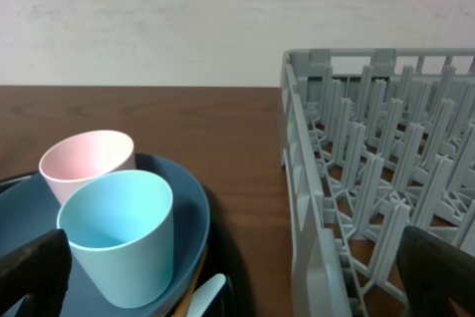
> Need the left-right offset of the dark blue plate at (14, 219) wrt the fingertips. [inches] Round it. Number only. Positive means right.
-8
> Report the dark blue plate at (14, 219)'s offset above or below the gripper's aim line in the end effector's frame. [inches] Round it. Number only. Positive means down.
5
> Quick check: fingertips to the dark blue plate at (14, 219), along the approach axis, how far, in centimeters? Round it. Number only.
16
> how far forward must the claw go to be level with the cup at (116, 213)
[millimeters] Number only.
134
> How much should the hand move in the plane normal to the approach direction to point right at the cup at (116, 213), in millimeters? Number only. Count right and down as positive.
(-94, 89)
